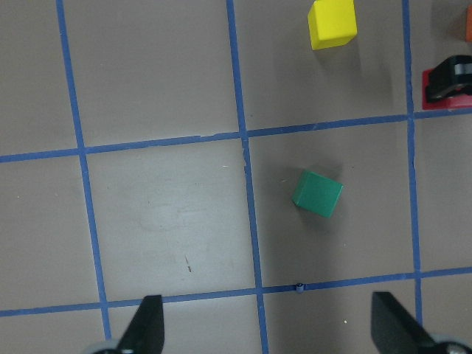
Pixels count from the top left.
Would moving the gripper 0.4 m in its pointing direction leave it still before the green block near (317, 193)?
no
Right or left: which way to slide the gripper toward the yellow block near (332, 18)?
Confirmed: right.
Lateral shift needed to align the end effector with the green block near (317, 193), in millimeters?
90 mm to the right, approximately.
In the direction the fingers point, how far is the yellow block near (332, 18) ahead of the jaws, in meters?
Close to 0.298 m.
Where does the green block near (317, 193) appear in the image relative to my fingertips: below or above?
In the image, the green block near (317, 193) is above the fingertips.
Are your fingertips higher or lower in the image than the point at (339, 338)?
In the image, the fingertips appear higher than the point at (339, 338).
